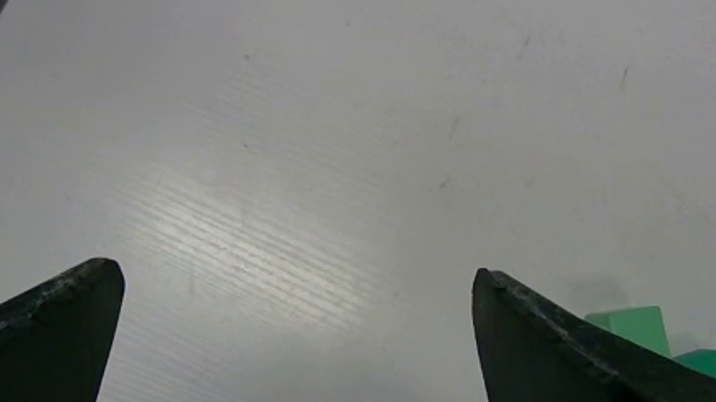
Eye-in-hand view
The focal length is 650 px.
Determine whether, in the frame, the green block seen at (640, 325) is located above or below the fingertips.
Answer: below
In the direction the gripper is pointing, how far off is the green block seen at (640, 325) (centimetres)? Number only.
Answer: 8.8
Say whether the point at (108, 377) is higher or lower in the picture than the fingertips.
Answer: lower
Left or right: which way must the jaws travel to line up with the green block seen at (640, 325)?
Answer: right
